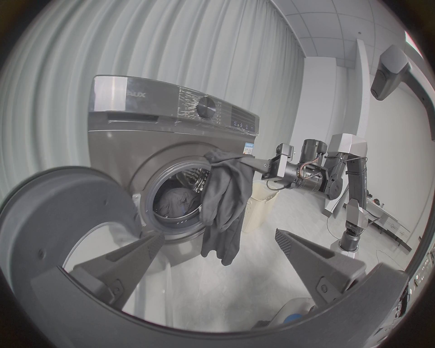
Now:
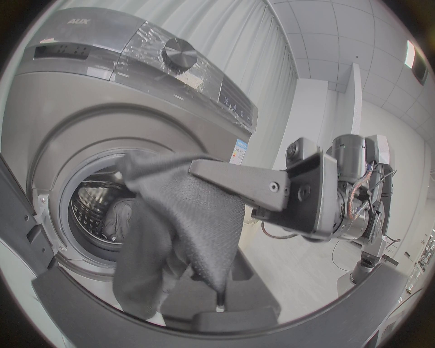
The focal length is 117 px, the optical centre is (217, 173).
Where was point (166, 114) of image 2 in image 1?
[204, 141]
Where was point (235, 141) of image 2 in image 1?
[244, 144]
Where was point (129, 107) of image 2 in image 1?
[186, 142]
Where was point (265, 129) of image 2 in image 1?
[276, 115]
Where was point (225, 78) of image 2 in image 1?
[233, 108]
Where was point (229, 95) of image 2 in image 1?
[237, 118]
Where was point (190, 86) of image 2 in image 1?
[214, 124]
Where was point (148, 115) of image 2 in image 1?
[195, 144]
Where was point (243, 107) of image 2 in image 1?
[247, 122]
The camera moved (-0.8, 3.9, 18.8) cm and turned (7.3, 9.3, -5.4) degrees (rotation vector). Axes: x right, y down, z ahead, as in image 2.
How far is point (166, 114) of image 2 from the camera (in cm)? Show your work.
Same point in image 1: (204, 141)
Lens distortion: too large to triangulate
Depth ≈ 17.4 cm
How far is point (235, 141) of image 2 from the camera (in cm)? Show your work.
Same point in image 1: (244, 144)
Lens distortion: small
Without the rotation = (244, 144) rotated by (-7.3, -9.3, 5.4) degrees = (226, 162)
Disparity in y = 162 - 141 = 21 px
Pixels from centre = 162 - 173 = -11 px
Depth = (focal length * move down - pixels from centre * move ahead) / disparity = (117 * 3.9 - (-11) * 18.8) / 21 = (456.3 - (-206.8)) / 21 = 663.1 / 21 = 31.6 cm
